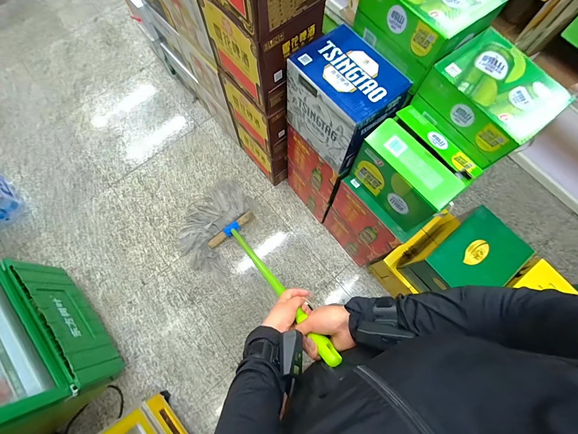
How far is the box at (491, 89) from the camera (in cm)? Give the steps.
Edges: (446, 55), (533, 137)
Actual span ≈ 30.8 cm
Span in pixels = √((533 - 446)² + (137 - 55)²) = 120 px
Focal length ≈ 280 px
Depth = focal length × actual span / span in pixels = 280 × 30.8 / 120 = 71.9 cm
